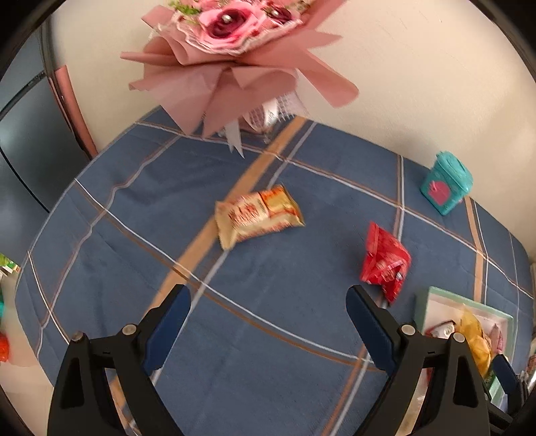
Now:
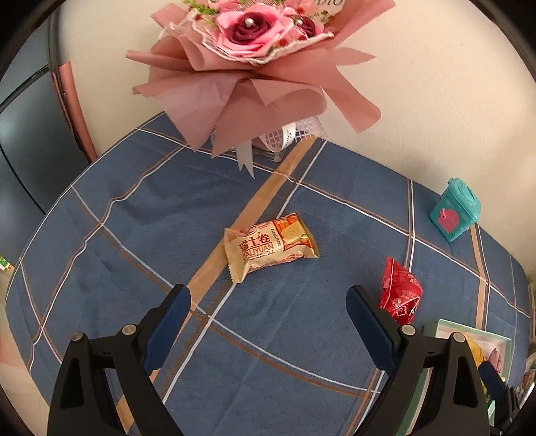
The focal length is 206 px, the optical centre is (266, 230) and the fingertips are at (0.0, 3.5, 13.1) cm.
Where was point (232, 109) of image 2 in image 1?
[219, 96]
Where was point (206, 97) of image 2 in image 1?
[194, 87]
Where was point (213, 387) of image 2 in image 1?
[204, 351]
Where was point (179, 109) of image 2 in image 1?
[170, 99]
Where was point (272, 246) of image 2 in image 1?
[258, 213]
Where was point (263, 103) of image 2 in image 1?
[240, 87]
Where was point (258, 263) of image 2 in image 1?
[245, 230]
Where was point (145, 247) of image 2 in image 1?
[144, 226]
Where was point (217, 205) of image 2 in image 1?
[209, 184]
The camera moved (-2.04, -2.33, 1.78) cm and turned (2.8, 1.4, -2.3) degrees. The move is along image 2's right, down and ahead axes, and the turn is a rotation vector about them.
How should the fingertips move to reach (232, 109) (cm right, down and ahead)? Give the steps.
Same point in image 1: (219, 96)
Lens distortion: too large to triangulate
Depth by eye ~ 21.2 cm
Right of the camera ~ -4.0 cm
Down from the camera ~ -14.4 cm
Offset = (right, down, depth) - fingertips = (-4.0, -14.4, 21.2) - (0.0, 3.5, 13.1) = (-4.0, -17.9, 8.1) cm
Between the fingers? no
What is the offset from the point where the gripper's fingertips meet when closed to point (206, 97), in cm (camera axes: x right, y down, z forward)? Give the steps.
Same point in image 1: (194, 87)
Lens distortion: too large to triangulate
Depth by eye ~ 18.6 cm
Right of the camera ~ -6.7 cm
Down from the camera ~ -14.8 cm
Offset = (right, down, depth) - fingertips = (-6.7, -14.8, 18.6) - (0.0, 3.5, 13.1) = (-6.7, -18.3, 5.5) cm
Between the fingers? no
